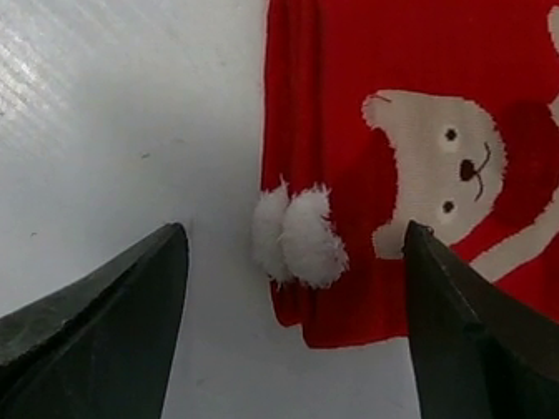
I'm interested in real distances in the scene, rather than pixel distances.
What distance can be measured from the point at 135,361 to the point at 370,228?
60mm

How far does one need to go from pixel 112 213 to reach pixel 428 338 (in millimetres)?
76

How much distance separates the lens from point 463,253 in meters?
0.152

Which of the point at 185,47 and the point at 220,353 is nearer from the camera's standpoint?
the point at 185,47

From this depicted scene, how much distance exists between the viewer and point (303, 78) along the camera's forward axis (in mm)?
137

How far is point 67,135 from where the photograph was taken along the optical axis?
14.4 cm

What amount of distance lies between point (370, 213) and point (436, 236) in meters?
0.017

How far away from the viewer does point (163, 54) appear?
143 mm

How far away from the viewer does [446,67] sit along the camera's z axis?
0.141 meters

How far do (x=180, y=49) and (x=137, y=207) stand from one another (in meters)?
0.037

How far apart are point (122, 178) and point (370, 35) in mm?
63

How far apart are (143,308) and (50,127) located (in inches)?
2.03

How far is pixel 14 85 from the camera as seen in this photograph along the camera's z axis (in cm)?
14.0

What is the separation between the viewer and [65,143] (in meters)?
0.145

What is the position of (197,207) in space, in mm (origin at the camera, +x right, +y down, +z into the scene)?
(-19, -1, 153)

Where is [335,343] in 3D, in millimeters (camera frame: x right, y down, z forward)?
(13, 31, 155)

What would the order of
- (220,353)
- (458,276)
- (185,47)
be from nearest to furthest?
1. (458,276)
2. (185,47)
3. (220,353)

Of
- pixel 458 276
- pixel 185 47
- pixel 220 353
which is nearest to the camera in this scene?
pixel 458 276

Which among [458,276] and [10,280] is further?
[10,280]

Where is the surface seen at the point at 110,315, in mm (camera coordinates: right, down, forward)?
(-25, 15, 99)

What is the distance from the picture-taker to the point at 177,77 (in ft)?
0.473

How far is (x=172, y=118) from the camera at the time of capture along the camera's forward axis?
14.7 cm

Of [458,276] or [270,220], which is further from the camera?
[270,220]
